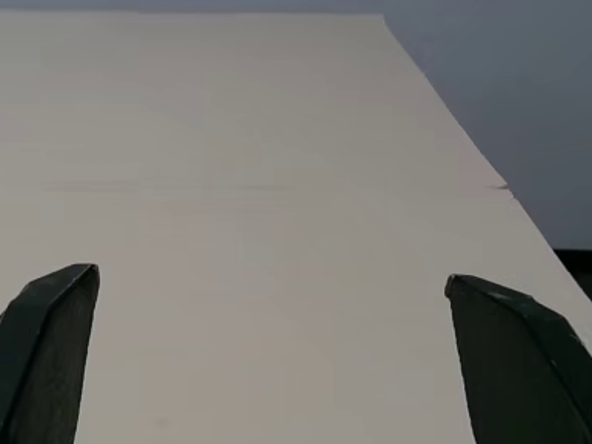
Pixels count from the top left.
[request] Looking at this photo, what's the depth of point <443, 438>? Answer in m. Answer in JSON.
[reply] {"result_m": 0.269}
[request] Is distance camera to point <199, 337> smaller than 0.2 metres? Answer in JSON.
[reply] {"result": false}
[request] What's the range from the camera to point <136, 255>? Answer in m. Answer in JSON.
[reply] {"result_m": 0.377}
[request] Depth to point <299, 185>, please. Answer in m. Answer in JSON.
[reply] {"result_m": 0.468}
